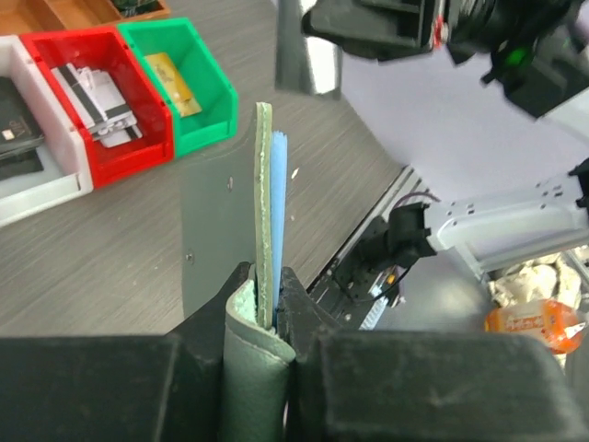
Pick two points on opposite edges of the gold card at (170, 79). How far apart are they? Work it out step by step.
Actual span ≈ 10.6 cm
Opposite edges: (155, 54), (193, 114)
Span in pixels = √((193 − 155)² + (114 − 54)²) = 71 px
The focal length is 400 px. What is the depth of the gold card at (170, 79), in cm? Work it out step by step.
Distance = focal length × actual span ÷ span in pixels = 400 × 10.6 ÷ 71 = 59.7 cm
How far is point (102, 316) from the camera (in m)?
0.450
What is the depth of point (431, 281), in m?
0.808
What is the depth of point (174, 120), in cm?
51.5
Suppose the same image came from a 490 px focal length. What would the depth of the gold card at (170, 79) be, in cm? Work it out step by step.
Distance = focal length × actual span ÷ span in pixels = 490 × 10.6 ÷ 71 = 73.2 cm
